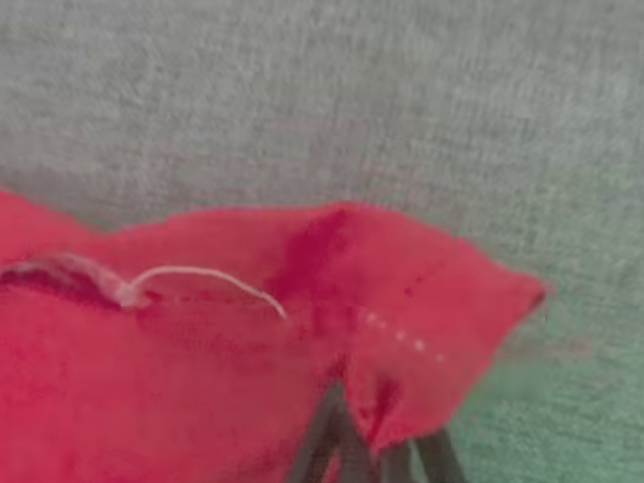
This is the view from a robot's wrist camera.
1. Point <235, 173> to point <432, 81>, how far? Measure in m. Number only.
0.037
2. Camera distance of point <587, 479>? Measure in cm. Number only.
11.2
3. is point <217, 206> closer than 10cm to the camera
No
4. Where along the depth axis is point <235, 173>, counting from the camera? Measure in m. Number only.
0.125
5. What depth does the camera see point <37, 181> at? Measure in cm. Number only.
12.8
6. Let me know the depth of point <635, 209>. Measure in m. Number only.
0.118
